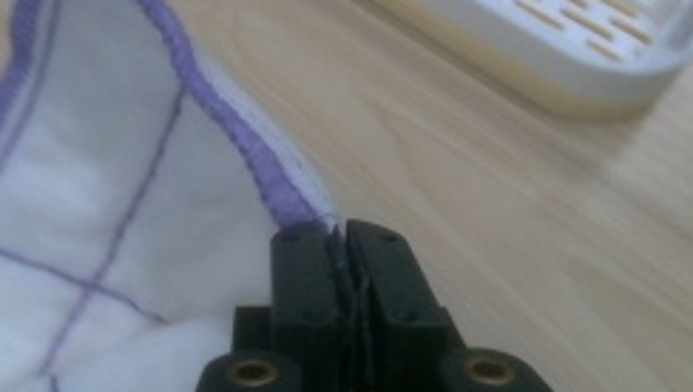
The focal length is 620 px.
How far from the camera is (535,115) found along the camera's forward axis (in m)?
0.235

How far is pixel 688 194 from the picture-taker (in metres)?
0.223

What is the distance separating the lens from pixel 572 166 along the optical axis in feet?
0.734

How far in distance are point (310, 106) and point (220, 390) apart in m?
0.169

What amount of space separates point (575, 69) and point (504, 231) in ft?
0.199

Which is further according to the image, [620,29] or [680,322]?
[620,29]

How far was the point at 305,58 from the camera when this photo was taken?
23.9 centimetres

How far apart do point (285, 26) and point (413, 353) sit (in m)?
0.193

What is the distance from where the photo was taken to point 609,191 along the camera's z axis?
0.720ft

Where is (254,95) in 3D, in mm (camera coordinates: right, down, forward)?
(-34, -37, 225)

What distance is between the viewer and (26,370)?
0.509 ft

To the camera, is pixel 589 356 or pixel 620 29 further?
pixel 620 29

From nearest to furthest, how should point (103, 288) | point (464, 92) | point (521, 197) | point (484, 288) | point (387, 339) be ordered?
point (387, 339), point (103, 288), point (484, 288), point (521, 197), point (464, 92)

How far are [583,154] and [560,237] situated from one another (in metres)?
0.037

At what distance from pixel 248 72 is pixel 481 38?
0.086m

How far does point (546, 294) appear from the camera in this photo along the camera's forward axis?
195mm

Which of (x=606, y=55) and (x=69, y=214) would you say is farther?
(x=606, y=55)

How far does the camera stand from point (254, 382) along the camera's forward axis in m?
0.067

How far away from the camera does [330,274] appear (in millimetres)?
91

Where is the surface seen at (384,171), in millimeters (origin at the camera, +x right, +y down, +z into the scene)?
(12, -8, 213)

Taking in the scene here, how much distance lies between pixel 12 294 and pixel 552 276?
0.535ft

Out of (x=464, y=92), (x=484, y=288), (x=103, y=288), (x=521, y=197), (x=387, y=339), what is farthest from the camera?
(x=464, y=92)

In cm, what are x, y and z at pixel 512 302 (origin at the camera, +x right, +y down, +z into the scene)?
(5.0, 3.3, 19.2)
